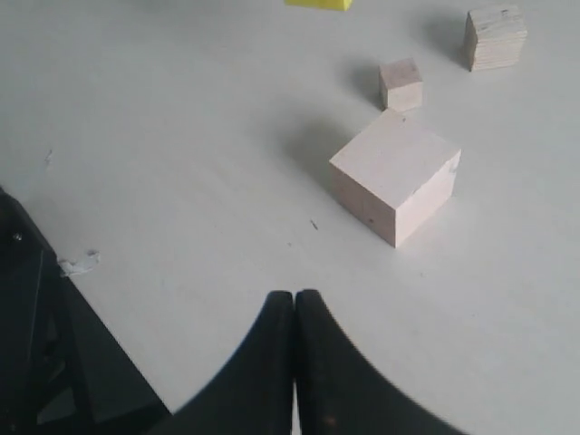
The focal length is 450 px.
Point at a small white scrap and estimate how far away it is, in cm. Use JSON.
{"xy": [77, 263], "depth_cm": 49.5}
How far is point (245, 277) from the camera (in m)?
0.445
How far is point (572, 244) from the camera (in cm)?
39.9
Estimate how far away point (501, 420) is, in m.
0.343
